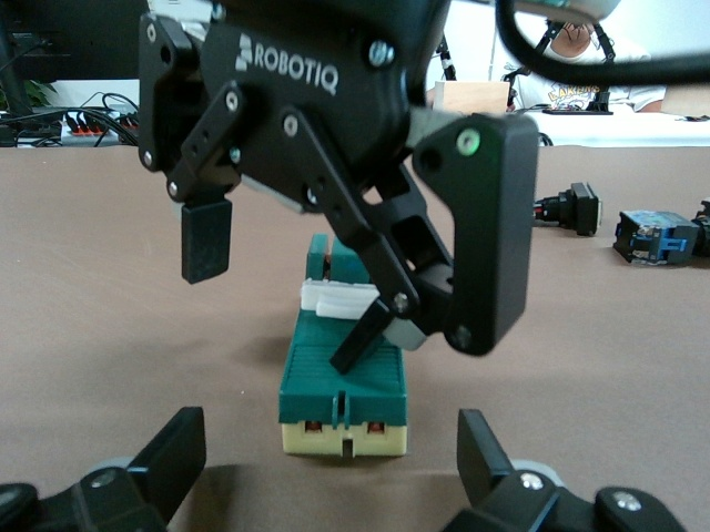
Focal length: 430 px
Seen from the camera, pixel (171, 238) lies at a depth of 0.344 metres.
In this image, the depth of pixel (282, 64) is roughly 0.121 metres.
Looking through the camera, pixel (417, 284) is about 0.128 metres away.
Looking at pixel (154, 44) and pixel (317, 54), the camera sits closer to pixel (317, 54).
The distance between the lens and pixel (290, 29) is 0.116 metres.
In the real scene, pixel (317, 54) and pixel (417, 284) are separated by 0.069 metres, point to point.
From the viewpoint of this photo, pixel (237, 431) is 0.165 metres away.
